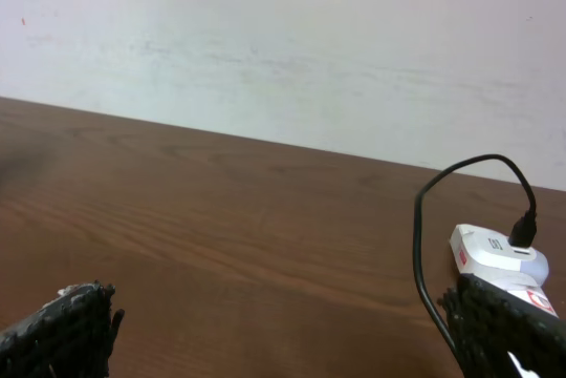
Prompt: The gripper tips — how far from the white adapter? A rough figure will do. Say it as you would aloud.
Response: Twelve inches

